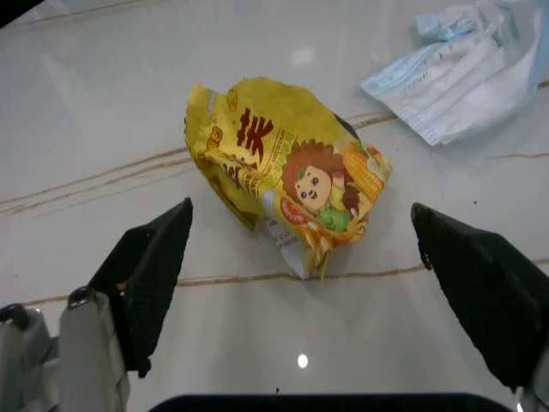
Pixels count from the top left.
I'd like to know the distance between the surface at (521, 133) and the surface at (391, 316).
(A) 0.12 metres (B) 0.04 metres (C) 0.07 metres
A
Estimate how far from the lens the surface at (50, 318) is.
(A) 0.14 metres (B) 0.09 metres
A
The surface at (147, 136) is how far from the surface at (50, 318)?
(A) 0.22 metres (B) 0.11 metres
B
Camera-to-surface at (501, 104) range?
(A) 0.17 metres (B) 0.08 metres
A
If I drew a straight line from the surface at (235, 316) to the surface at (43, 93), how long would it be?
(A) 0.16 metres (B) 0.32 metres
B
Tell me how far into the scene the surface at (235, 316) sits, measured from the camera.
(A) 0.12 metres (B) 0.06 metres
A
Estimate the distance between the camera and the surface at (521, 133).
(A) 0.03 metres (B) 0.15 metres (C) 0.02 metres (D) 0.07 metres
B
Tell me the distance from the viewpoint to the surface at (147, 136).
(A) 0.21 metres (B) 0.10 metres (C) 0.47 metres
A
